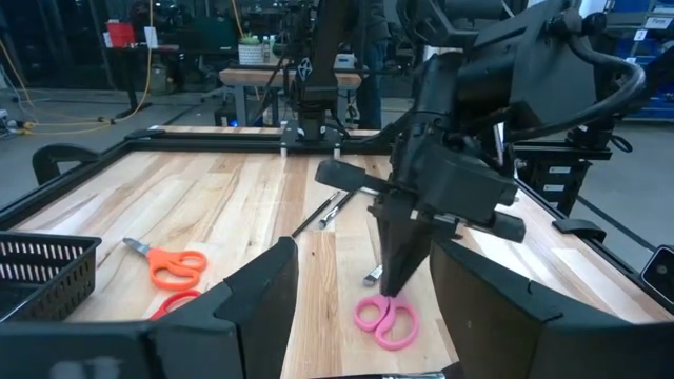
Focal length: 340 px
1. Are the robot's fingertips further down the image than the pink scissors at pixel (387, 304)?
nope
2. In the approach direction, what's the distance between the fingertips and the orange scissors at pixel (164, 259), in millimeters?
225
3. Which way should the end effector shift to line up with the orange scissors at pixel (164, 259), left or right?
left
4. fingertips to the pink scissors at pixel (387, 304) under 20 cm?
nope
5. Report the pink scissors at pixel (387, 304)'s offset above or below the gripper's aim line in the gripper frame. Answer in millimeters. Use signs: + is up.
-157
